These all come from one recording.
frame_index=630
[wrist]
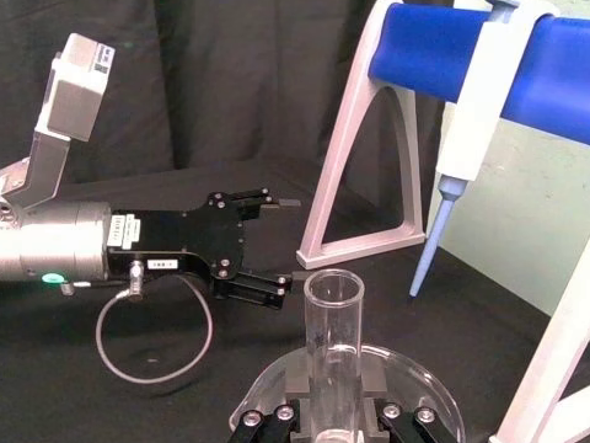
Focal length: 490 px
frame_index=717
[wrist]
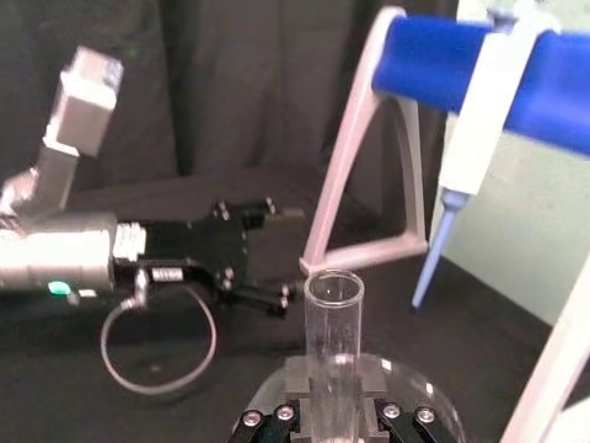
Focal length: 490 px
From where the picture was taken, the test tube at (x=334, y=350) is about 5.5 inches away.
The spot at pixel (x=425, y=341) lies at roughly 17.9 inches from the camera.
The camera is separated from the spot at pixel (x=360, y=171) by 36.5 inches.
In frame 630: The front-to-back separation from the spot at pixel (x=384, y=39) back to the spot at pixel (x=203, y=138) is 13.3 inches.
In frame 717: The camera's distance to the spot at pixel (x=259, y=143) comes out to 32.9 inches.
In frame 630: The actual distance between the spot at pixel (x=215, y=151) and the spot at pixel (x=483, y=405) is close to 22.9 inches.
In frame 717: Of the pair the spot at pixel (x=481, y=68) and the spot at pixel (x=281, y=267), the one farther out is the spot at pixel (x=281, y=267).
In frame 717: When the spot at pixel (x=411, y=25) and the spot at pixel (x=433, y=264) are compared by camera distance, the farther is the spot at pixel (x=411, y=25).
